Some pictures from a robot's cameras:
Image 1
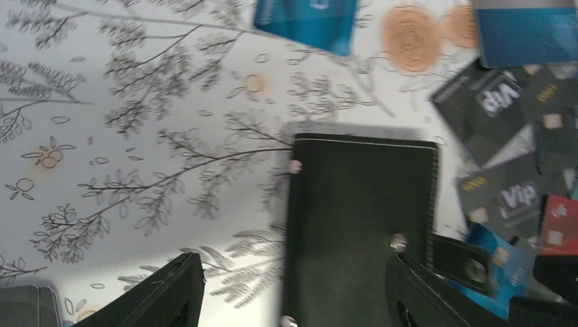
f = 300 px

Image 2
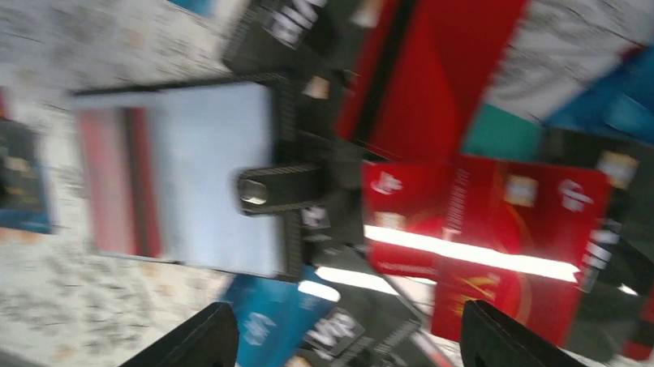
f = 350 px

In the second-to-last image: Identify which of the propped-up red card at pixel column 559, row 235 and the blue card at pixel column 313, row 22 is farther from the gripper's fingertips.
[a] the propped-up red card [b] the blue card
[a]
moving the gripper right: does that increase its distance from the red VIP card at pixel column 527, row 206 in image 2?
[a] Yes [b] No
[b]
